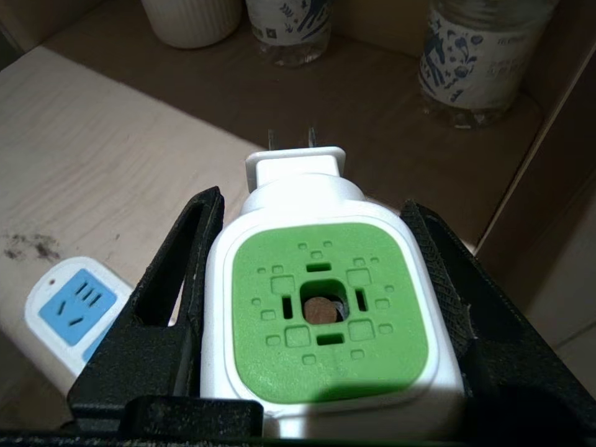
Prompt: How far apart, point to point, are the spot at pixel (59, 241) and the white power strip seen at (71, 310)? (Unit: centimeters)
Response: About 8.5 centimeters

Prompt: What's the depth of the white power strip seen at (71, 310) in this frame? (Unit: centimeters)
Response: About 22.2 centimeters

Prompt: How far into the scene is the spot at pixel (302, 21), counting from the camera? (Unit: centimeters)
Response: About 32.7 centimeters

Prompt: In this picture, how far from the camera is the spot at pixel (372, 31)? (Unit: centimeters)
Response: About 36.7 centimeters

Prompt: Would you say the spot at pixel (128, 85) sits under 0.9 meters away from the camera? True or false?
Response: True

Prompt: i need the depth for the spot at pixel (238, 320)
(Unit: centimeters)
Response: About 8.2 centimeters

